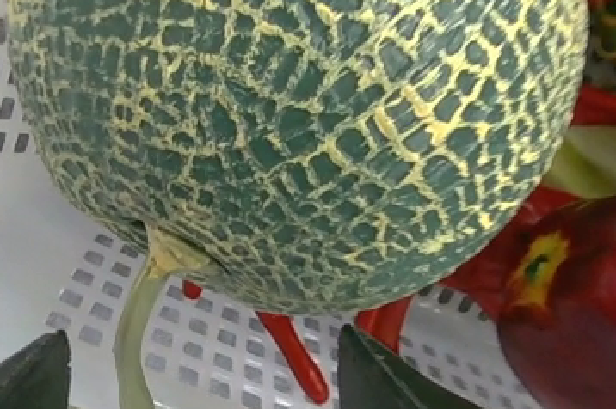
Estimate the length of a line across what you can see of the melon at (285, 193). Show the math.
Physical span: about 8.9 cm
Edges: (64, 193), (529, 193)
Span in pixels = 529 - 64 = 465 px
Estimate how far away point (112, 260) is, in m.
0.236
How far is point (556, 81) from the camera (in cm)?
11.2
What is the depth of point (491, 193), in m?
0.115
